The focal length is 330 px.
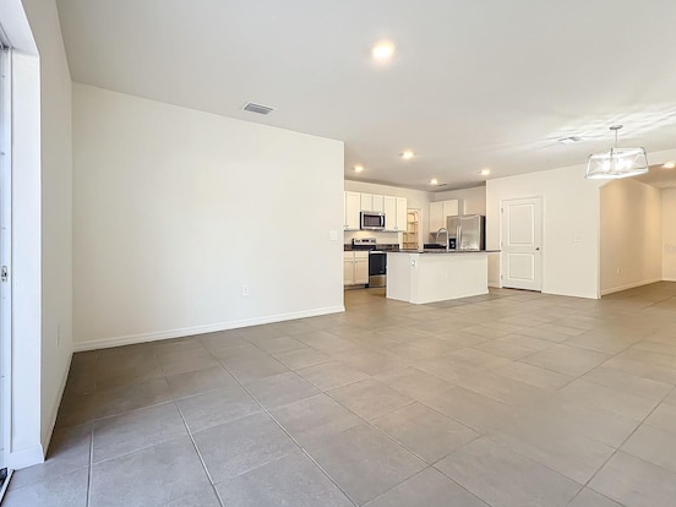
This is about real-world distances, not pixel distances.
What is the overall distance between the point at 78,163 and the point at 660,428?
15.7ft

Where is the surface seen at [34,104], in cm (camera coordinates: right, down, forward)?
(-146, -72, 151)

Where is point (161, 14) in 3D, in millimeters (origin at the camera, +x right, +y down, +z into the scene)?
(-1176, -1584, 2108)

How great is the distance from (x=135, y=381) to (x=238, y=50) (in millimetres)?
2694

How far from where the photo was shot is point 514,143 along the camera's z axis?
17.0ft

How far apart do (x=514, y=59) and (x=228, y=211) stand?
3.17 metres

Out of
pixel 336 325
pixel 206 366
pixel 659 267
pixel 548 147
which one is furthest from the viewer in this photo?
pixel 659 267

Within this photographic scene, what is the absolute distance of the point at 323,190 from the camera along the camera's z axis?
188 inches

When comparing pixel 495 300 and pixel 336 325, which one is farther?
pixel 495 300

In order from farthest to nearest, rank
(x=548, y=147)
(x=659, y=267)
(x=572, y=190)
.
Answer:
(x=659, y=267), (x=572, y=190), (x=548, y=147)

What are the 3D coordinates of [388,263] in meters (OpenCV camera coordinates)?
(0.95, 0.20, 6.48)

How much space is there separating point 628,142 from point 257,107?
552 cm

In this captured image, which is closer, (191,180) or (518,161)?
(191,180)

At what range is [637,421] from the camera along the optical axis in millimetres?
2098

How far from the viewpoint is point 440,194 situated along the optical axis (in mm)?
9988

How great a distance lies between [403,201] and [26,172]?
316 inches

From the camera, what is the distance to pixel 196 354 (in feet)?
10.1

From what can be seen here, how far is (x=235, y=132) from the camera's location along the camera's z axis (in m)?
3.96

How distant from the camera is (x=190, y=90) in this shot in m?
3.17

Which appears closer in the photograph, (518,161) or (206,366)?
(206,366)

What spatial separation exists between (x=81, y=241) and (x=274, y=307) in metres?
2.24

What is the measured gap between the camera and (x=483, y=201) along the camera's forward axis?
9065mm

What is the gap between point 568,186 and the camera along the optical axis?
22.4 feet
